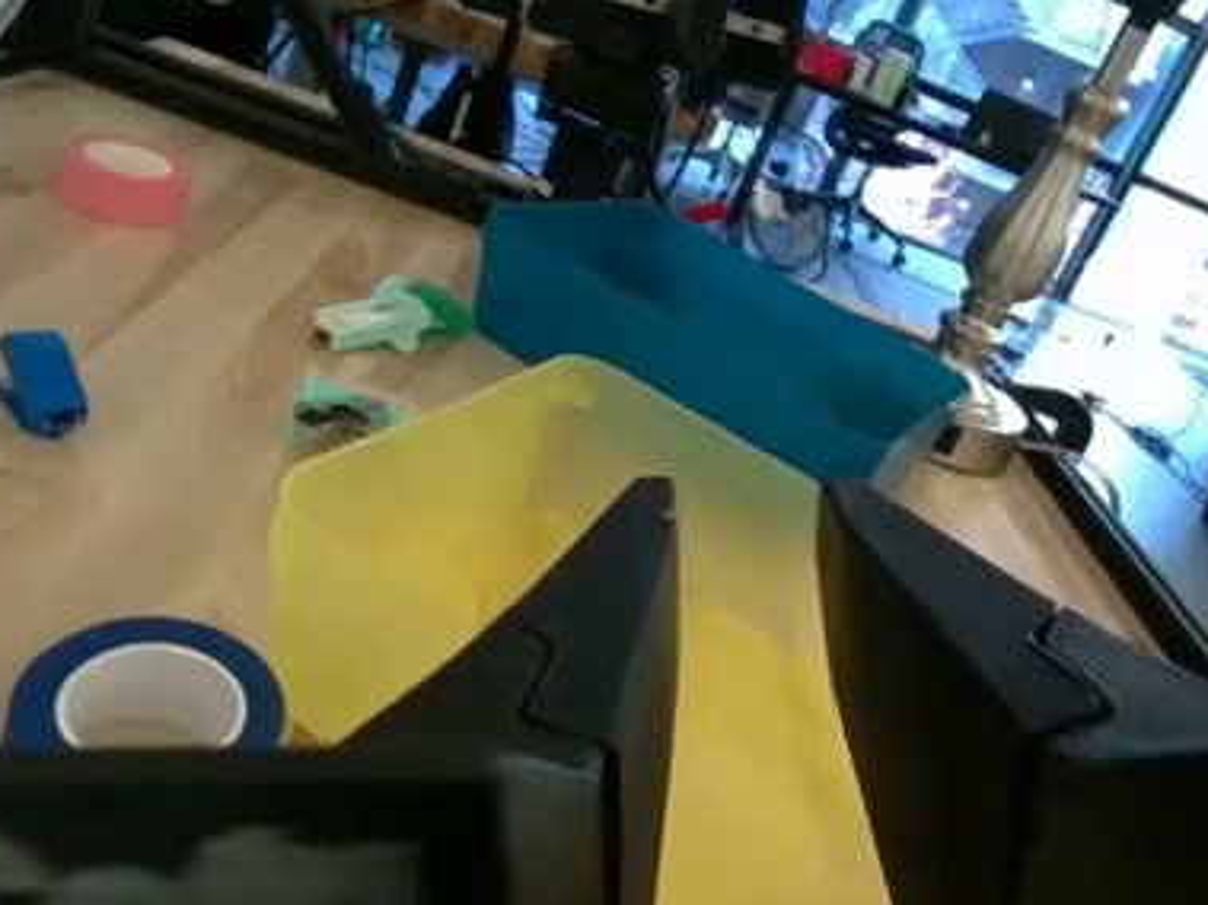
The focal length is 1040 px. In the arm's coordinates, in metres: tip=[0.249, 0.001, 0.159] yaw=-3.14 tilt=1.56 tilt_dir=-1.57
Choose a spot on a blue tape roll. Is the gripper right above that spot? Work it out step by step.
Blue tape roll: at (183, 638)
Going straight down, the gripper lands: below the image
Offset right in the image: about -0.094 m
Offset up in the image: about 0.132 m
Image right, in the arm's axes = (cos(yaw), sin(yaw)) = (cos(-3.14), sin(-3.14)) = (-1.000, -0.002)
Image up, in the arm's axes = (-sin(yaw), cos(yaw)) = (0.002, -1.000)
Move = offset right * image right + offset up * image up = -0.094 * (-1.000, -0.002) + 0.132 * (0.002, -1.000) = (0.094, -0.132) m
New position = tip + move = (0.249, 0.001) + (0.094, -0.132) = (0.343, -0.131) m
Distance to move = sqrt(0.094^2 + (-0.132)^2) = 0.162 m
Lined up (within 0.02 m)? 0.162 >= 0.02, so no
